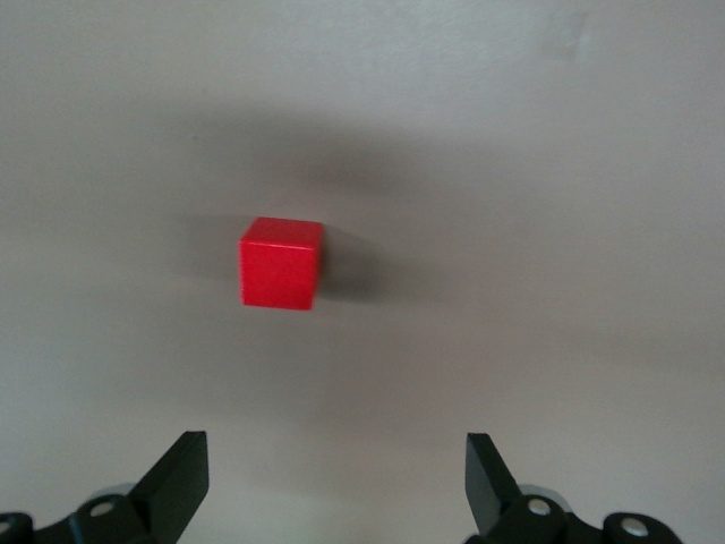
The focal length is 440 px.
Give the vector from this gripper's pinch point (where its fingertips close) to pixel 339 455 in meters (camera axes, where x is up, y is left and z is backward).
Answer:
(-0.108, 0.015, -0.254)

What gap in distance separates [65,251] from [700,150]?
469 millimetres

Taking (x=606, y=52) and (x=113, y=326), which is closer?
(x=606, y=52)

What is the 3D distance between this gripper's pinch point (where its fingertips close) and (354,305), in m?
0.193

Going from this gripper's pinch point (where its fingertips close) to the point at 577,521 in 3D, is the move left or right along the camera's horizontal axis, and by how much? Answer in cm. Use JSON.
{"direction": "right", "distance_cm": 6.2}

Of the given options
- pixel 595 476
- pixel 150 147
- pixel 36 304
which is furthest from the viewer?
pixel 595 476

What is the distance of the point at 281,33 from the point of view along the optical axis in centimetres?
27.4

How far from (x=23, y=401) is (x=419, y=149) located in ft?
1.351

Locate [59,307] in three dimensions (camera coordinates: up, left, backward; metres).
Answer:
(-0.025, 0.250, -0.354)

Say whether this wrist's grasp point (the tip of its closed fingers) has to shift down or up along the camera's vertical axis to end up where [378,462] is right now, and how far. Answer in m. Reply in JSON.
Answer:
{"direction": "down", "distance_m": 0.117}

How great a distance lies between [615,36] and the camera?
0.897ft

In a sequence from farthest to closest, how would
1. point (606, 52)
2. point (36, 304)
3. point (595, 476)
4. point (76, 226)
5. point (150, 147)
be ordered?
point (595, 476), point (36, 304), point (76, 226), point (150, 147), point (606, 52)

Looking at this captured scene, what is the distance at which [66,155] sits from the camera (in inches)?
12.01

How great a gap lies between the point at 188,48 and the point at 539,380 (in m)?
0.370

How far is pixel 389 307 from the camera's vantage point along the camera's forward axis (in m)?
0.354

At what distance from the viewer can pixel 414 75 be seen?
11.16 inches

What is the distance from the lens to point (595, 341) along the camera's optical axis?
36.6 cm

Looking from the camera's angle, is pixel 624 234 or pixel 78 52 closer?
pixel 78 52

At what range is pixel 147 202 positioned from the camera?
319 mm

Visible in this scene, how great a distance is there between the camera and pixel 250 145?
30.3 cm

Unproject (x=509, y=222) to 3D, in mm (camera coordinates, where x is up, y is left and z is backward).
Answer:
(40, -106, -324)

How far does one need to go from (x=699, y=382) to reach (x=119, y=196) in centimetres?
50.0

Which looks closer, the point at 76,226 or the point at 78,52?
the point at 78,52

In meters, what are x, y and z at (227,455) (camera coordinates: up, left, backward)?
(-0.171, 0.133, -0.419)

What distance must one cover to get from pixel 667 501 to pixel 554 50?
44.8cm

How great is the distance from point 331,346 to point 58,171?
23.9 cm

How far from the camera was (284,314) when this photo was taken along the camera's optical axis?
0.357 meters
